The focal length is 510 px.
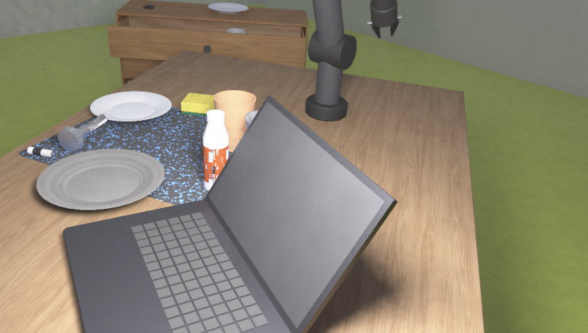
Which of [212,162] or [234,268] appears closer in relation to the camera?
[234,268]

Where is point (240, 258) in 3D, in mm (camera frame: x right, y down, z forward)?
(-78, 133, 745)

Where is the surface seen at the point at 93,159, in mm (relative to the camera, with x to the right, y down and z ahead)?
(-378, -14, 968)

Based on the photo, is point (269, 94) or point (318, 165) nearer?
point (318, 165)

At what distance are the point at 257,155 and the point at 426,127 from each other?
0.582 metres

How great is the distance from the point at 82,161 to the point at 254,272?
44.5cm

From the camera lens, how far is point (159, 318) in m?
0.634

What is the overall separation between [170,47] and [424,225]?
1.286 metres

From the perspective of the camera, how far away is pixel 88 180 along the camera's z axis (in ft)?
3.010

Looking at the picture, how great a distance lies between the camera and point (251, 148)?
0.822 m

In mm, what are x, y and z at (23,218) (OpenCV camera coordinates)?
(-428, 82, 814)

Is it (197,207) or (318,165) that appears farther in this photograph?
(197,207)

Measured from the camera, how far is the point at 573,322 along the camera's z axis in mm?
1556

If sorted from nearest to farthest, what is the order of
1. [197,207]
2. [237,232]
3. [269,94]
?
1. [237,232]
2. [197,207]
3. [269,94]

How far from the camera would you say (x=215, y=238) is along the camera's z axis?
30.67 inches

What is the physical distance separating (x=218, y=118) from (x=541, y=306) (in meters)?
1.278

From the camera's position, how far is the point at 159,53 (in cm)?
185.2

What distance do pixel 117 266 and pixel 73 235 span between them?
0.348 ft

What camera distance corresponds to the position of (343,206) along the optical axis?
634mm

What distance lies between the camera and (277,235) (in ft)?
2.315

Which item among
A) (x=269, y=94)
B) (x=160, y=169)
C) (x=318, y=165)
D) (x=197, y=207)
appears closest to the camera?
(x=318, y=165)

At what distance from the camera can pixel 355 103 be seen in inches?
52.88

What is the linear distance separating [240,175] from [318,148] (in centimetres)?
16.9
